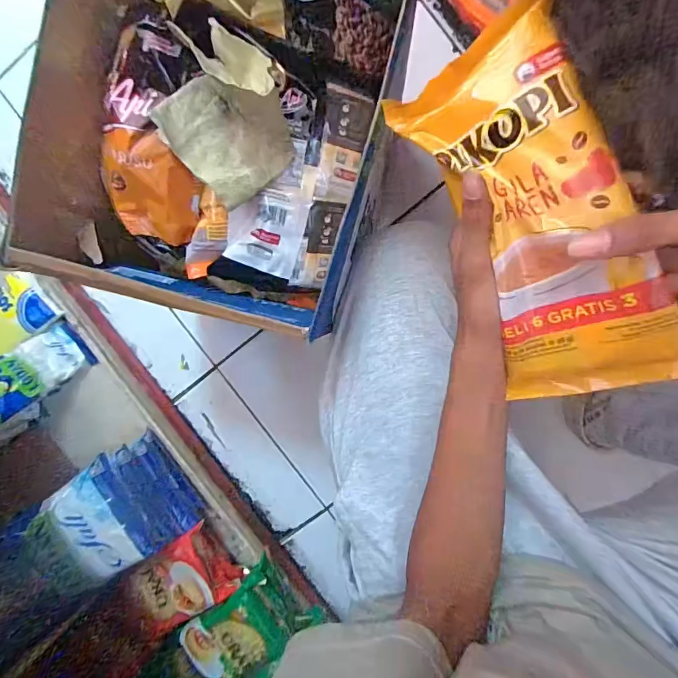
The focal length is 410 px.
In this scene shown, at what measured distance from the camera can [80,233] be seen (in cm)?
40.0

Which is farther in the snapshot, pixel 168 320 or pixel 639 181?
pixel 168 320

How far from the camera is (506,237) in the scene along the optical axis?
26.7cm

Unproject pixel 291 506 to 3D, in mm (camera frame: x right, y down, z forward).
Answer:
(-82, 288, 709)

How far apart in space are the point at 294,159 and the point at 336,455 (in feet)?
0.928

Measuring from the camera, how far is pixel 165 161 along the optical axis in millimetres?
367

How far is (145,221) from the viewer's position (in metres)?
0.392

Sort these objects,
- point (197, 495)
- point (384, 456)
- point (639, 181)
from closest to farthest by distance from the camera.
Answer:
point (639, 181) < point (384, 456) < point (197, 495)

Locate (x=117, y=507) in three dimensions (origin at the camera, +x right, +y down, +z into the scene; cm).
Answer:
(-28.1, 21.3, 52.3)

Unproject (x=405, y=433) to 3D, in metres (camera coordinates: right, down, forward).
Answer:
(0.059, 0.083, 0.363)

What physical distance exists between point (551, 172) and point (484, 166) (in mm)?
40

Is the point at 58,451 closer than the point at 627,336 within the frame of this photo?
No

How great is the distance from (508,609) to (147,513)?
440 millimetres

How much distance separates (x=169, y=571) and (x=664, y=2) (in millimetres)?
726

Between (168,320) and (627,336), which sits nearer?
(627,336)

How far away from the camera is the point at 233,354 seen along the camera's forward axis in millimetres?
691

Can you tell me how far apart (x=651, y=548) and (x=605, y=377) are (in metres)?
0.165

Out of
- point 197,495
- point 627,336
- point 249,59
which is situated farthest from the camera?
point 197,495

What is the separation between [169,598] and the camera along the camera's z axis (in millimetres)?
563

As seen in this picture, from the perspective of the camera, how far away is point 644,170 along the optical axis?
0.749 ft

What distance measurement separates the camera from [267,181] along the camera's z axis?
35.5cm

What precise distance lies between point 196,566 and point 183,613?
0.074m

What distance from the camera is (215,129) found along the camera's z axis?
0.340 meters
